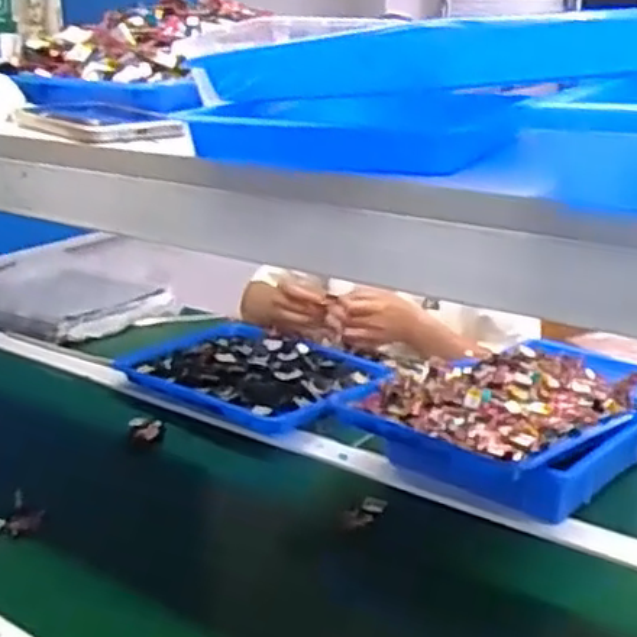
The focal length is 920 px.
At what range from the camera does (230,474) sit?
104.2 cm

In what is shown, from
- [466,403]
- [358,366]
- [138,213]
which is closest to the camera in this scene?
[138,213]

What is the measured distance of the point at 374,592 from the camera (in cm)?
108.4

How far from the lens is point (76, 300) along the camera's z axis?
140.6 cm

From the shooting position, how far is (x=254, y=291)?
1.551 m

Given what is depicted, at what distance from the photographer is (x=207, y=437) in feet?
3.557

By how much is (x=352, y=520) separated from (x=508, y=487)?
0.555ft

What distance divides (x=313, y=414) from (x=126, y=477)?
0.221m

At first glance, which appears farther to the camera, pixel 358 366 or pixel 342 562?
pixel 358 366

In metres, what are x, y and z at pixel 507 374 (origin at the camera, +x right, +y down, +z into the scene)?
(0.202, 0.059, 0.981)

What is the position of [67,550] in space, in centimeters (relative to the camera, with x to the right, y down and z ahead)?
(-25.6, 23.6, 95.2)

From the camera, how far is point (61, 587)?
0.948 meters

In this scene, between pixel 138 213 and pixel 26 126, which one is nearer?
pixel 138 213

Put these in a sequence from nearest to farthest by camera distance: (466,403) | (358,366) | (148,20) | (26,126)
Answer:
(26,126) → (148,20) → (466,403) → (358,366)

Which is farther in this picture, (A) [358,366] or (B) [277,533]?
(A) [358,366]

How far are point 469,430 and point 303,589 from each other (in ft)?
1.044

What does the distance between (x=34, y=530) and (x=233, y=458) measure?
0.229 m

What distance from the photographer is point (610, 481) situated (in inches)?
37.81

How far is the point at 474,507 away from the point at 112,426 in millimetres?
457

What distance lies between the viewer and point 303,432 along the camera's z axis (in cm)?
106.1

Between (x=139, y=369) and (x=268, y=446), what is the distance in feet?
0.836

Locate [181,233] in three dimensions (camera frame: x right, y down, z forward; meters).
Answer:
(-0.083, -0.052, 0.556)

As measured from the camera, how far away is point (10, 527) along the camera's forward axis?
0.912 meters
